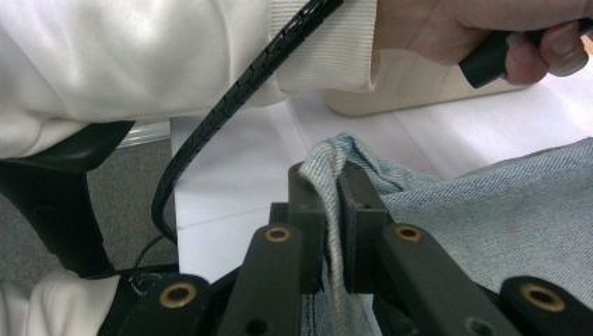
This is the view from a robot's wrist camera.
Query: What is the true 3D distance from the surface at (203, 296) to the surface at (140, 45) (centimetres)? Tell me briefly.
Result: Estimated: 16.2cm.
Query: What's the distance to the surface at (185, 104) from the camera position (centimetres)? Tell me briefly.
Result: 20.3cm from the camera.
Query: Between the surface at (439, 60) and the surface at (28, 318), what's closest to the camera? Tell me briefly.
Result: It's the surface at (439, 60).
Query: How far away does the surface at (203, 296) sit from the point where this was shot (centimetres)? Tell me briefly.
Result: 5.7cm.
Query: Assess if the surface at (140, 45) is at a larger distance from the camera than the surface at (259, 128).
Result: no
